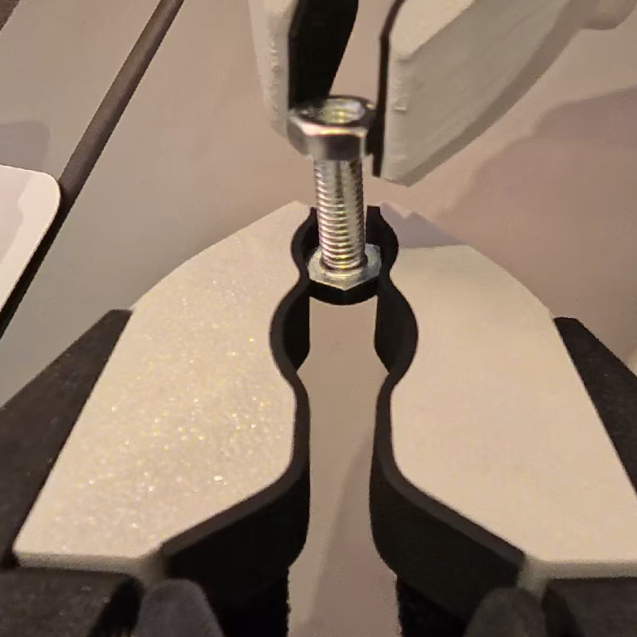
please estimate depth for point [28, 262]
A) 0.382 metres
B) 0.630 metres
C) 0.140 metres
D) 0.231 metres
A) 0.382 metres
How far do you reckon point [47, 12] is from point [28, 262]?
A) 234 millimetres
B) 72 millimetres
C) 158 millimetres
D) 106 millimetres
A) 234 millimetres
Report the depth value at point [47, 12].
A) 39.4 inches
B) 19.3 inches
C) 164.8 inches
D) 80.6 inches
B) 19.3 inches
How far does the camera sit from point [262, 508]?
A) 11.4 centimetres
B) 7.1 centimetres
B) 7.1 centimetres
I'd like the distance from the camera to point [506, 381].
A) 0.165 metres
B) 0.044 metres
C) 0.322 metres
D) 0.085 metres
D) 0.085 metres
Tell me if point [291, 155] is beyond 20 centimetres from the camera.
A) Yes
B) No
A) Yes
